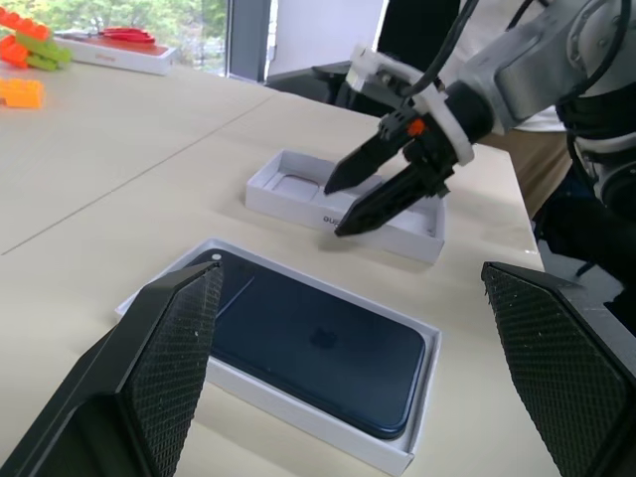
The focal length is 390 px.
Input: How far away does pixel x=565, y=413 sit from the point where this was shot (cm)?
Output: The estimated depth of pixel x=565, y=413 from the camera is 7.0 cm.
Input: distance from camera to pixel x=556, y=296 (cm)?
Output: In this image, the depth of pixel x=556, y=296 is roughly 7.4 cm.
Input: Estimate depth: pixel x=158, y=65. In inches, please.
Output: Seen from the camera, pixel x=158, y=65 lies at a depth of 24.3 in.
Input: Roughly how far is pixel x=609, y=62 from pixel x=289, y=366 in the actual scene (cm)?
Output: Between pixel x=609, y=62 and pixel x=289, y=366, the distance is 26.5 cm.
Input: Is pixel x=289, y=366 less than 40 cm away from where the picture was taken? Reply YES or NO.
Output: YES
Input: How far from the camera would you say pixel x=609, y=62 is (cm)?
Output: From where the picture was taken, pixel x=609, y=62 is about 24.4 cm away.
